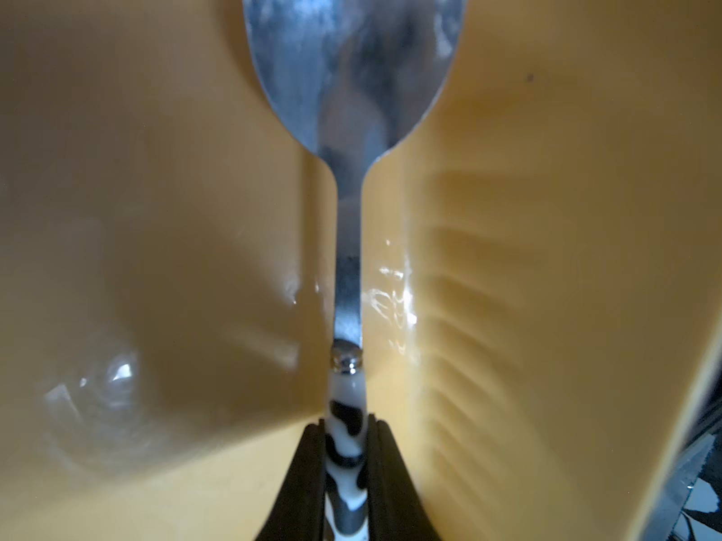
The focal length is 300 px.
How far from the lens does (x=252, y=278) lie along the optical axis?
7.9cm

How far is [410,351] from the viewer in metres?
0.116

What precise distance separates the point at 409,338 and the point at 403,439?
0.048 meters

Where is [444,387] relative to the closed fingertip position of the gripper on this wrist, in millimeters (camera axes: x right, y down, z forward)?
(37, -9, 17)

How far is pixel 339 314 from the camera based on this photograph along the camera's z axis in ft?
0.258

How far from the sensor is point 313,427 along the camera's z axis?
0.080 m

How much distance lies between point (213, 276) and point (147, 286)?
14 mm

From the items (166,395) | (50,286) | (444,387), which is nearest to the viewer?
(50,286)

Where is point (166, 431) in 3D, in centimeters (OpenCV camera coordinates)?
(-5.7, 4.4, 8.6)

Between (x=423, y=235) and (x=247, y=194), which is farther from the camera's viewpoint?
(x=423, y=235)

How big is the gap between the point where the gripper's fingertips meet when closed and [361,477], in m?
0.027

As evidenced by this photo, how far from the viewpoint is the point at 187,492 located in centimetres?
9.6

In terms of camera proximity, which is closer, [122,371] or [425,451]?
[122,371]

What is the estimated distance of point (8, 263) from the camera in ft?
0.181

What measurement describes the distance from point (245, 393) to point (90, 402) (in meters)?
0.039

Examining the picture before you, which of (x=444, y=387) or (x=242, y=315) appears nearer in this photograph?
(x=242, y=315)

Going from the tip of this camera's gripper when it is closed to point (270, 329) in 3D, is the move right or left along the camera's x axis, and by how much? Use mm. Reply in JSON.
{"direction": "left", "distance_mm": 20}

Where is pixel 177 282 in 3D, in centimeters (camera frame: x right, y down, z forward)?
(-4.4, 0.3, 7.0)

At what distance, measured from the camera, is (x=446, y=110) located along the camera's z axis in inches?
2.86

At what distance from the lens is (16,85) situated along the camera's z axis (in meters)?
0.047

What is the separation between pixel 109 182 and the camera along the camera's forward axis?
0.182 feet

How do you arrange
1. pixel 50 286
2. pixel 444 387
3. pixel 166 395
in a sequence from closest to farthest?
pixel 50 286, pixel 166 395, pixel 444 387

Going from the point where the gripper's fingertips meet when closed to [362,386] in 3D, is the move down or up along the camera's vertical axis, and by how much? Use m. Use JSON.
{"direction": "up", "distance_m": 0.021}

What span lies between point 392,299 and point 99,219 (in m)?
0.081

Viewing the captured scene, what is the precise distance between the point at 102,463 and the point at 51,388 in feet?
0.089

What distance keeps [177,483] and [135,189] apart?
0.285 feet

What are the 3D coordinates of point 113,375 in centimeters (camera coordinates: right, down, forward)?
(-6.3, 2.5, 7.4)
